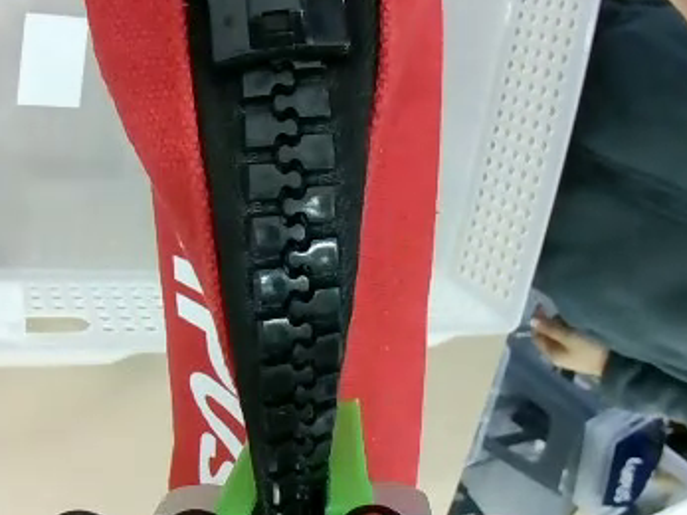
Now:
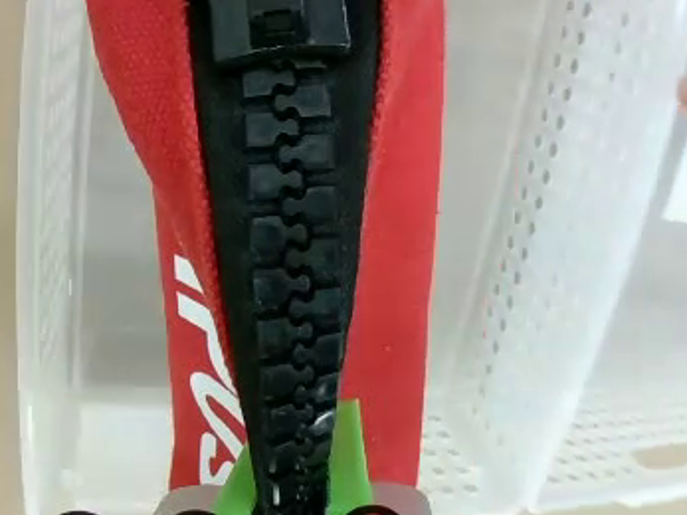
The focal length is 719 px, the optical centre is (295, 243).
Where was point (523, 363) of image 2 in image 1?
hidden
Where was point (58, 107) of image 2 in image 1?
out of view
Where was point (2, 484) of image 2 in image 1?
out of view
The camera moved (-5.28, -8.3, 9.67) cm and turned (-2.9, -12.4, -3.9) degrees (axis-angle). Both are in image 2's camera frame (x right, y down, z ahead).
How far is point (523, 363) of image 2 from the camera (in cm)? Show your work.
Same point in image 1: hidden, so can't triangulate
Estimated depth ≈ 30.0 cm
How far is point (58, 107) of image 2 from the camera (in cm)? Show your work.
Same point in image 1: out of view, so can't triangulate
Estimated depth ≈ 21.9 cm
